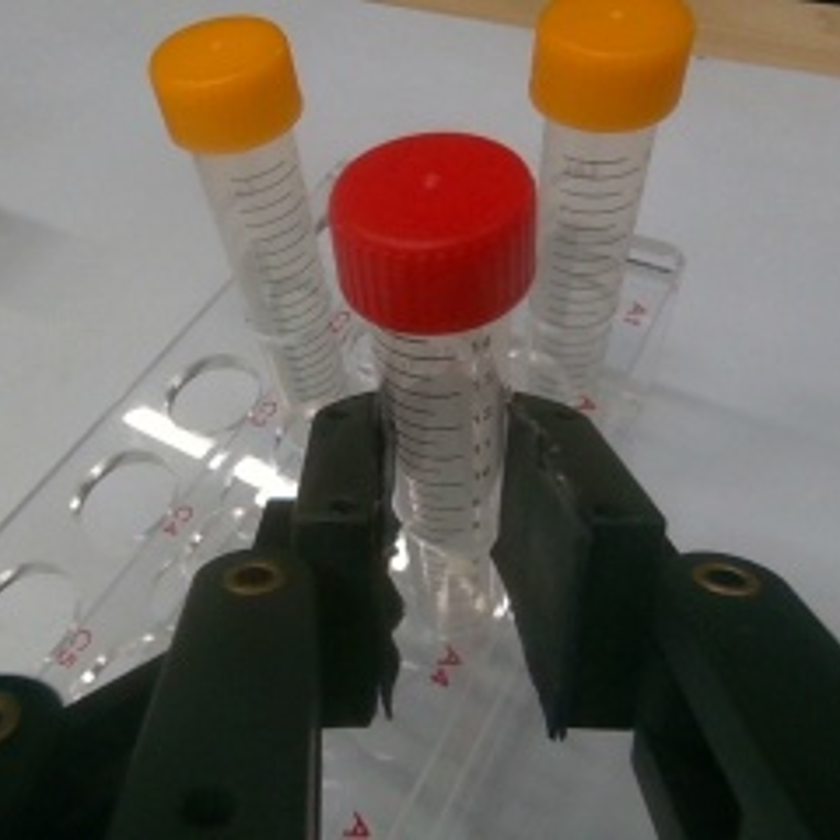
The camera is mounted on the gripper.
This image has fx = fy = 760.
**Question:** An arm moving in from the image's left side grabs the first object it reaches horizontally. Which is it, the red cap at pixel <435, 194> or the orange-capped tube at pixel <610, 57>?
**Answer:** The red cap.

**Question:** If the image is rotated 180 degrees, which side of the red cap at pixel <435, 194> does the orange-capped tube at pixel <610, 57> end up on: right or left?
**Answer:** Left.

